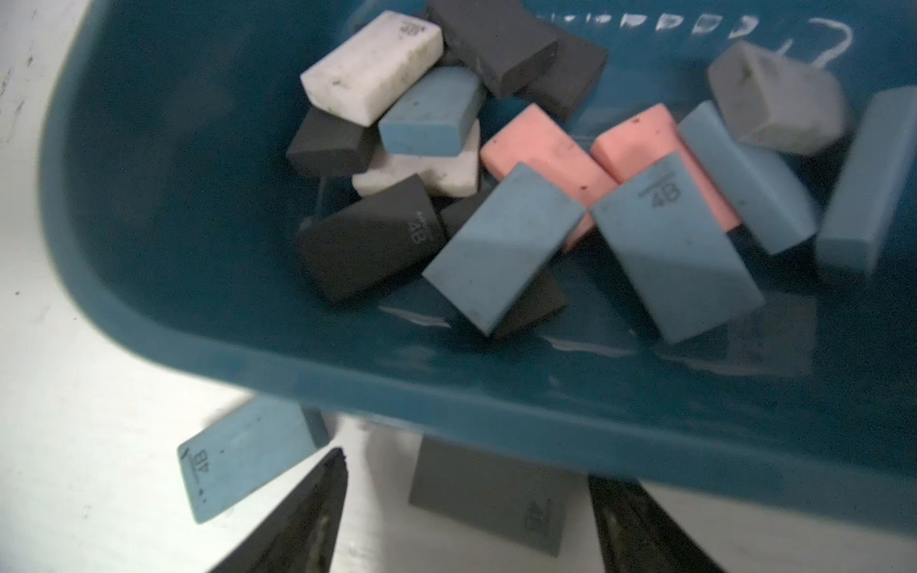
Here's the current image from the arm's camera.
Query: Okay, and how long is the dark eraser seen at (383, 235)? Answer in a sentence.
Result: I'd put the dark eraser seen at (383, 235) at 4.4cm.
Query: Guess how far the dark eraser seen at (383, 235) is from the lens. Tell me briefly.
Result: 10.1cm from the camera.
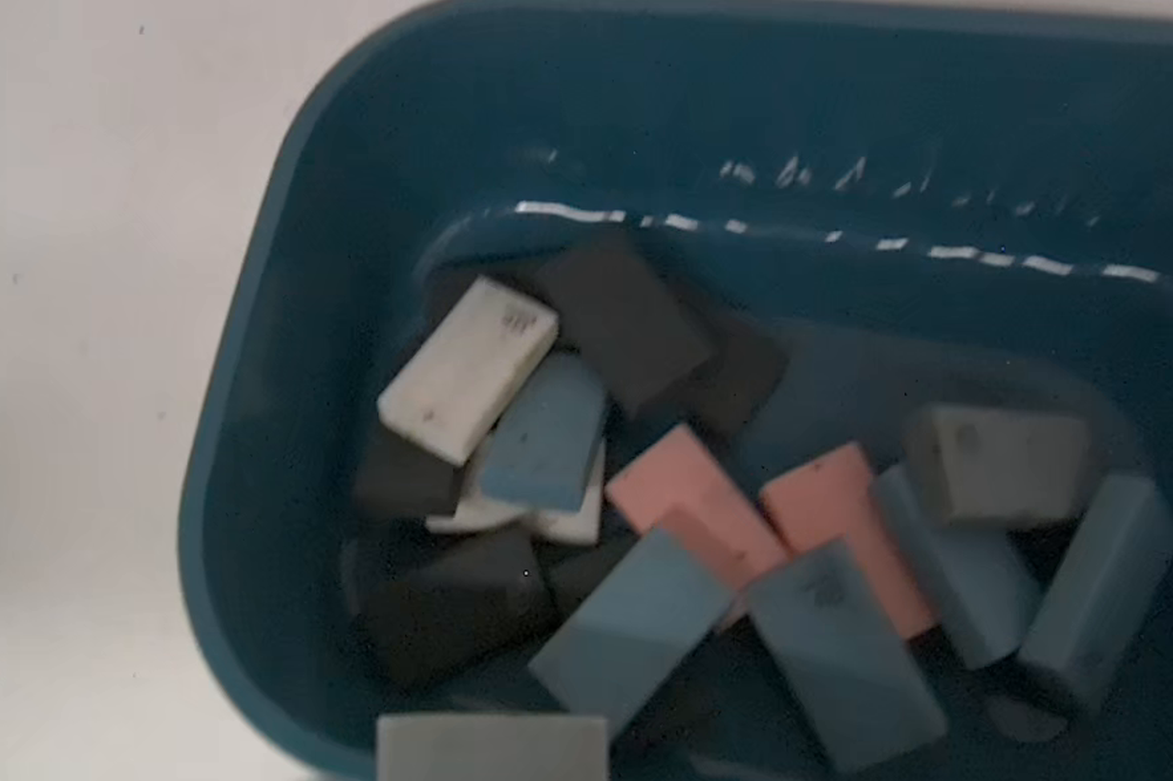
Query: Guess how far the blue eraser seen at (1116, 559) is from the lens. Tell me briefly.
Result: 18.9cm from the camera.
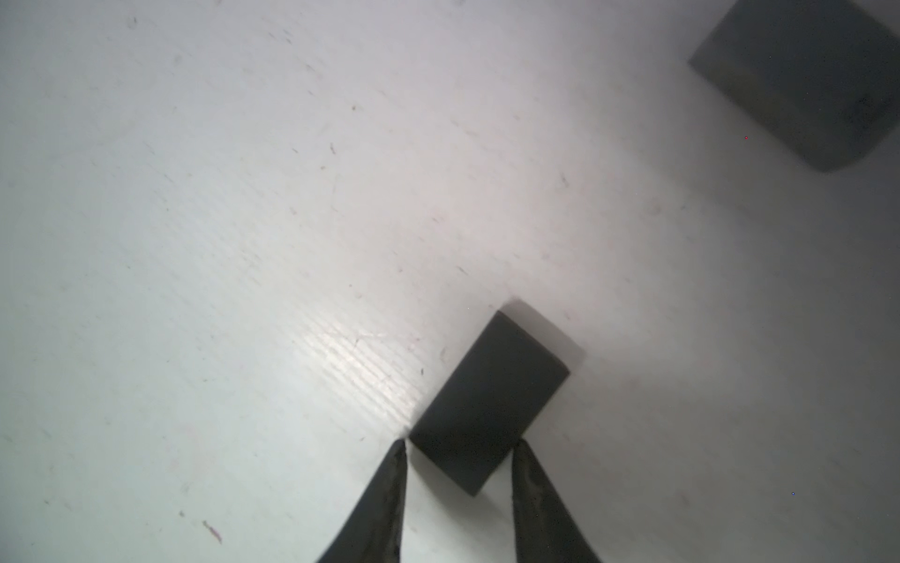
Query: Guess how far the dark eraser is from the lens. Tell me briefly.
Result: 8.3cm from the camera.
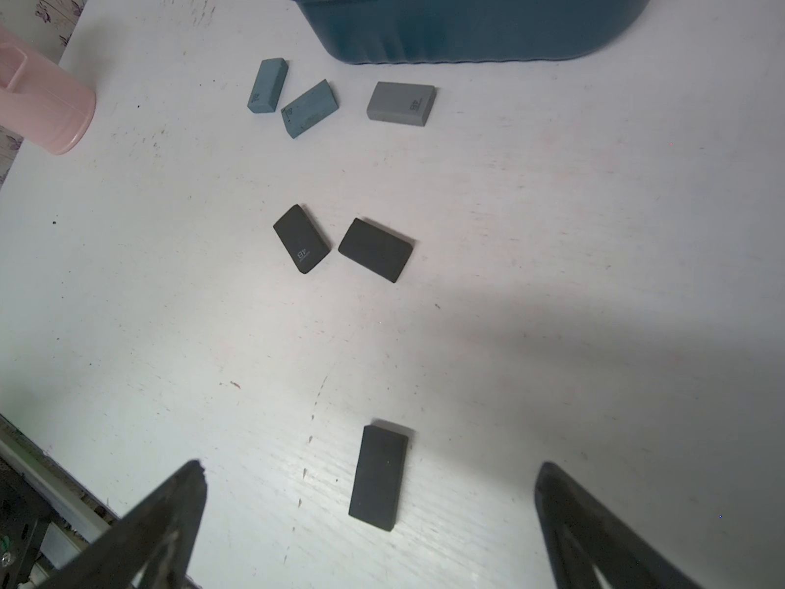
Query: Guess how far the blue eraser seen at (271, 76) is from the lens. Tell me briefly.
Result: 28.8cm from the camera.
